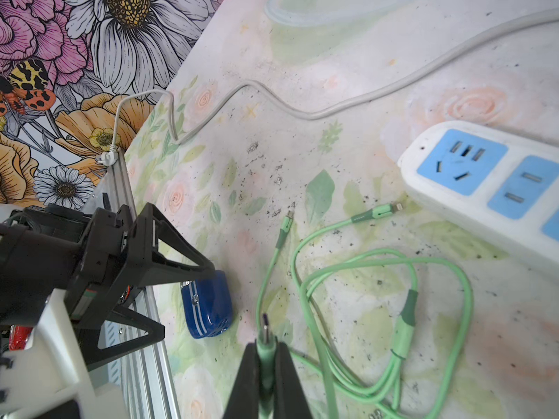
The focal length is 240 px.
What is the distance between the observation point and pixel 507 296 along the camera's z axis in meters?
0.147

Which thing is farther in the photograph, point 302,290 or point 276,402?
point 302,290

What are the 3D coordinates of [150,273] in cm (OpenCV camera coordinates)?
(-9.7, 4.5, 16.9)

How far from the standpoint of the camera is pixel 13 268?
142 mm

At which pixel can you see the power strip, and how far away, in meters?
[446, 214], 0.165 meters

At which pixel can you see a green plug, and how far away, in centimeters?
(264, 331), 8.5 centimeters

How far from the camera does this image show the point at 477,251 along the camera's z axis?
0.529 feet

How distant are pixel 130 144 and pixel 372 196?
1.926ft

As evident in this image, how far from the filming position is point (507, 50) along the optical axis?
19.0cm

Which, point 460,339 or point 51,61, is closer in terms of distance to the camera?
point 460,339

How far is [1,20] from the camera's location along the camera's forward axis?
39.1cm

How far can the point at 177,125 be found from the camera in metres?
0.455

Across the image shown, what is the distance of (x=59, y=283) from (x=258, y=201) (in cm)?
18.8

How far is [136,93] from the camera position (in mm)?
551

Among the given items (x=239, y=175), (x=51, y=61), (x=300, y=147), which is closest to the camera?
(x=300, y=147)

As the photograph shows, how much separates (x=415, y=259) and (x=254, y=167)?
0.658 ft

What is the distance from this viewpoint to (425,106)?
0.687ft

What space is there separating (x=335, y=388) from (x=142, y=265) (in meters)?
0.167

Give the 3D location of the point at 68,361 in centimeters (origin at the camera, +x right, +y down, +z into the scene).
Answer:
(-12.0, 8.0, 12.4)
